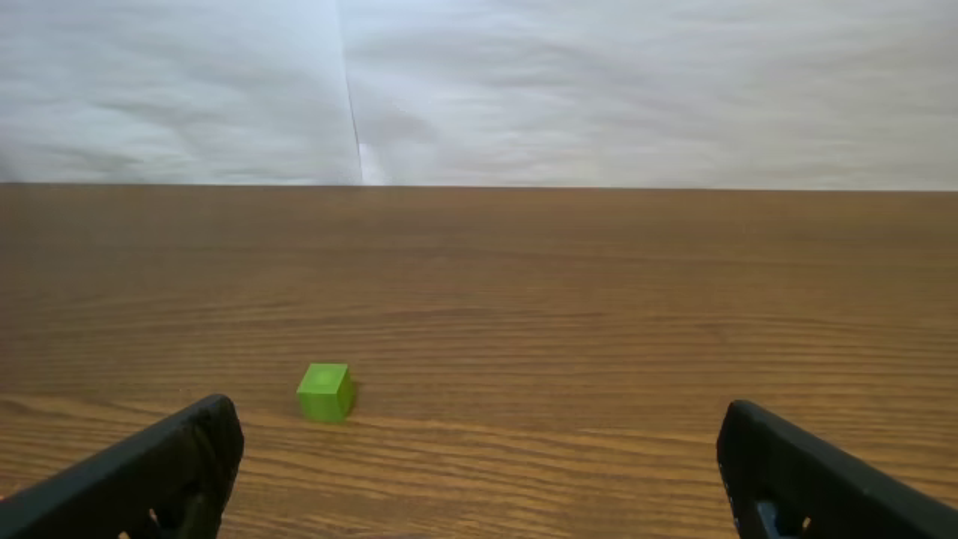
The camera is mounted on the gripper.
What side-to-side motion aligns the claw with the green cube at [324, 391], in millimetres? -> 100 mm left
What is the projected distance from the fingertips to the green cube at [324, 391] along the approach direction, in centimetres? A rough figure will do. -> 16 cm
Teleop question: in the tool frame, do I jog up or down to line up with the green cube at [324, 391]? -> down
